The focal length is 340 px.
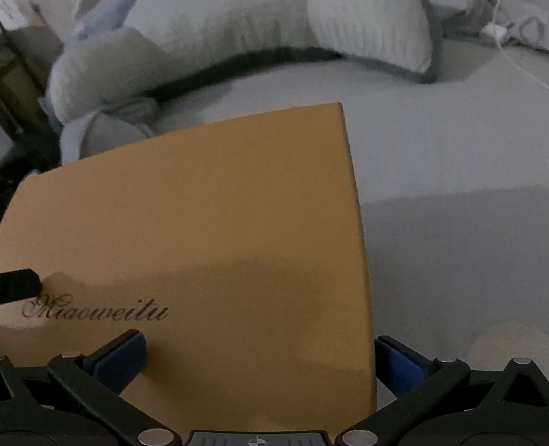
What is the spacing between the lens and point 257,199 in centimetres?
15.7

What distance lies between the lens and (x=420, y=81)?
503 millimetres

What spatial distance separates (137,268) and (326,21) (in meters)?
0.553

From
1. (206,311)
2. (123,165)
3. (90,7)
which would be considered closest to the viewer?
(206,311)

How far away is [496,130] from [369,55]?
24.4cm

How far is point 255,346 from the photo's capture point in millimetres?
120

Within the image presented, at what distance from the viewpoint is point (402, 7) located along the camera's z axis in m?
0.441

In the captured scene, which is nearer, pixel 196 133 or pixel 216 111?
pixel 196 133

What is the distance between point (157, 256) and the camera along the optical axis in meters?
0.150

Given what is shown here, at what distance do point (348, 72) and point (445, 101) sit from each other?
18.9 centimetres

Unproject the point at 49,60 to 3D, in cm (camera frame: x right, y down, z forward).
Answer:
(-102.1, -78.5, 123.5)

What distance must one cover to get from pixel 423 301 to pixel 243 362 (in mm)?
229

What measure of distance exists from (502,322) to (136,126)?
1.846 feet

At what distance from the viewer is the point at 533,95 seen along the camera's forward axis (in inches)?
17.03

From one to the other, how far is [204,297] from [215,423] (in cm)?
5.0

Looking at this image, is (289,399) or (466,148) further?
(466,148)

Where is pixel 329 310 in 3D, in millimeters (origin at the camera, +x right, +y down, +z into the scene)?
(20, 31, 122)

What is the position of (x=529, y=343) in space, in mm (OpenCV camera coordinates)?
(225, 99, 229)

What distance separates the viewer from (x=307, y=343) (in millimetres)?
116

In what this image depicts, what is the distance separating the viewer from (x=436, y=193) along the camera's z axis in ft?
1.189

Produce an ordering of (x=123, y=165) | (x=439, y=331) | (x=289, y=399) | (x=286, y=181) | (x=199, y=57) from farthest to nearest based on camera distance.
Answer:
(x=199, y=57) → (x=439, y=331) → (x=123, y=165) → (x=286, y=181) → (x=289, y=399)

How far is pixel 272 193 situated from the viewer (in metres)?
0.157

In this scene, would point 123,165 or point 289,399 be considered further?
point 123,165
